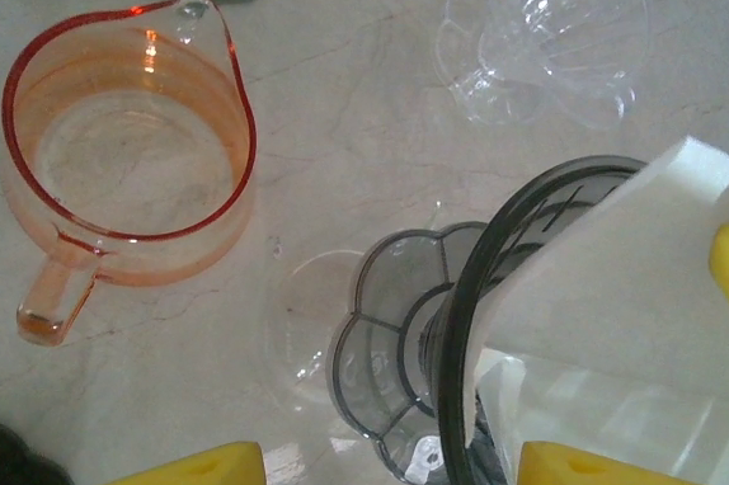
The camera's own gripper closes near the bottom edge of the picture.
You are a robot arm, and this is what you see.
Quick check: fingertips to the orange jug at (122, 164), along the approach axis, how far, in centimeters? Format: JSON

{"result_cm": 16.8}

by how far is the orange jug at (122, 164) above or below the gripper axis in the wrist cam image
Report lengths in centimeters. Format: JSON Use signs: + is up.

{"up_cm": 1.9}

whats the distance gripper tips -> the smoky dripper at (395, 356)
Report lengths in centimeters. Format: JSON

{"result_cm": 7.8}

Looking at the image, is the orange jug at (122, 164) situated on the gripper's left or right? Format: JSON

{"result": "left"}

